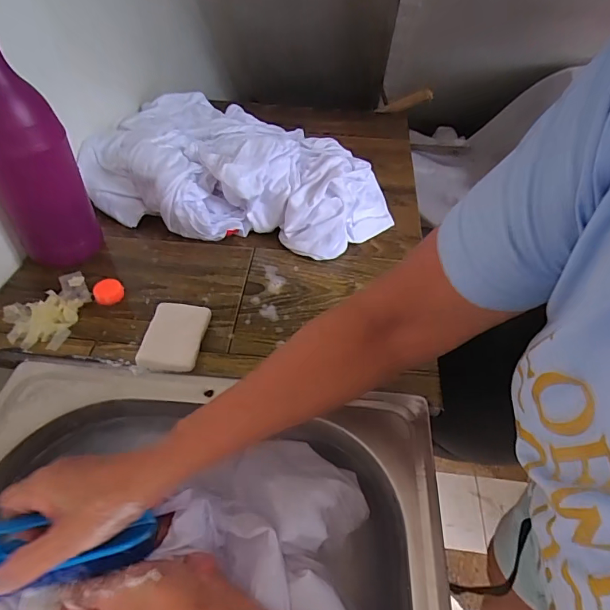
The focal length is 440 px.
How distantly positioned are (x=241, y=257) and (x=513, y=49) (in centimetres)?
99.4

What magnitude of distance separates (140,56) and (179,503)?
138.7 centimetres

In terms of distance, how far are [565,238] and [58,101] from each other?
5.996 feet

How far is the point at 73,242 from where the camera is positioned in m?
0.496

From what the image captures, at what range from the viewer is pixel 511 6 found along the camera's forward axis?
0.975m

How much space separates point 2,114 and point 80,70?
125.8cm

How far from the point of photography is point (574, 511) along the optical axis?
0.640 ft

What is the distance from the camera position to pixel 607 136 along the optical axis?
7.10 inches

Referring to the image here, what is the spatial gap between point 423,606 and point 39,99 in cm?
56.3

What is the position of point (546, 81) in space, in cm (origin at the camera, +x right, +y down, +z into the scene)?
(59.2, -54.8, 107.7)

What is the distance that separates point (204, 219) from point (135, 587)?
0.399 meters

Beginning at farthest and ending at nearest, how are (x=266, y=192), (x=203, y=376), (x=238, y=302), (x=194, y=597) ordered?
(x=266, y=192), (x=238, y=302), (x=203, y=376), (x=194, y=597)

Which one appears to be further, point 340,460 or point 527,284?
point 340,460

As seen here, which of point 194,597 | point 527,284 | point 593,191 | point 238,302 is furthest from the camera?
point 238,302

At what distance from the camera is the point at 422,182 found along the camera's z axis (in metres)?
1.134

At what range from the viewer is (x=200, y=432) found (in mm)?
334

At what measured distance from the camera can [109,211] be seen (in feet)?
1.950

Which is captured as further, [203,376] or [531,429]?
[203,376]

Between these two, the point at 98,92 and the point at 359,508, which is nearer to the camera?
the point at 359,508

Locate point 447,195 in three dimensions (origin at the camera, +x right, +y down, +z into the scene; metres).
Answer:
(0.357, -0.274, 1.100)

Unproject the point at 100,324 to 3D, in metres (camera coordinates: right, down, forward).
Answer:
(-0.221, 0.021, 0.475)

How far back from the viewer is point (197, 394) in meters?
0.422

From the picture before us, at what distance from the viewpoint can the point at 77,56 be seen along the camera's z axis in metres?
1.394
